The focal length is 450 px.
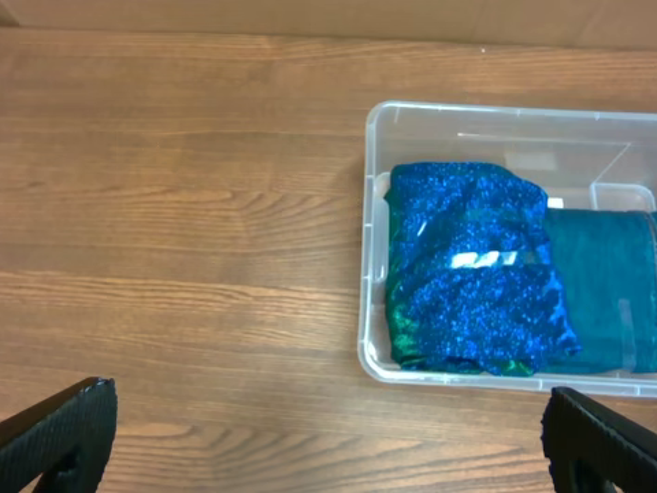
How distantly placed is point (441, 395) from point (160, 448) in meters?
0.317

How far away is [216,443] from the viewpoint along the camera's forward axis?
48.6 cm

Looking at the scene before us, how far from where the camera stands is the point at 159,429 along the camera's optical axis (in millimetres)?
491

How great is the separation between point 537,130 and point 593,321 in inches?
8.15

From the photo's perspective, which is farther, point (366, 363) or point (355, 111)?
point (355, 111)

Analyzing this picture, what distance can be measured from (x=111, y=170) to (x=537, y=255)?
52.6 cm

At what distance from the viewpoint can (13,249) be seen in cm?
55.7

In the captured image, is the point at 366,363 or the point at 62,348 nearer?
the point at 366,363

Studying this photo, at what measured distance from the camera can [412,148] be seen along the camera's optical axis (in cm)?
51.5

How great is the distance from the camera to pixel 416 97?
61.8 centimetres

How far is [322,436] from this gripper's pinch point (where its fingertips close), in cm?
42.9

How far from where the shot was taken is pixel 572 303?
45.6cm

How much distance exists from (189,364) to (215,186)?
22.5 cm

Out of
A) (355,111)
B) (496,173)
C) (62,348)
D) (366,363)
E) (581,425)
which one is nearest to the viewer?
(581,425)

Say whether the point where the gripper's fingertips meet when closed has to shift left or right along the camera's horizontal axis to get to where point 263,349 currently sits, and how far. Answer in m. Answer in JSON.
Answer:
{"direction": "left", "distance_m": 0.074}

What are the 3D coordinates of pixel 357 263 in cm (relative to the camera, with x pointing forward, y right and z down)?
(54.6, 3.6, 2.1)

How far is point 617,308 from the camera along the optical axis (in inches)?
17.81

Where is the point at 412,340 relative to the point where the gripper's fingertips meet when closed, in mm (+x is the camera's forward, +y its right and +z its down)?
(313, 78, 52)

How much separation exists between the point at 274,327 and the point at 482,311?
0.783ft

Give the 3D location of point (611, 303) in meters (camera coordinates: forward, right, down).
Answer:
(0.454, 0.291, 0.059)

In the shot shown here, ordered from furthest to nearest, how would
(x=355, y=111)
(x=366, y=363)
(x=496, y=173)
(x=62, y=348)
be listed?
1. (x=355, y=111)
2. (x=62, y=348)
3. (x=496, y=173)
4. (x=366, y=363)

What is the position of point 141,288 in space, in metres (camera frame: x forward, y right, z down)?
(0.539, -0.227, 0.051)

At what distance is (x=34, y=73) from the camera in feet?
2.095

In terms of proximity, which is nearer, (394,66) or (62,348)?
(62,348)

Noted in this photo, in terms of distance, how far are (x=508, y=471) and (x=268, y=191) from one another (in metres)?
0.427

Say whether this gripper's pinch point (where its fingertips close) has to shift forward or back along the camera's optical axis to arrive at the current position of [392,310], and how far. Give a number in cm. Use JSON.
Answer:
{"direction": "forward", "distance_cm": 33.4}

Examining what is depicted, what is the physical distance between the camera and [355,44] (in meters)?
0.647
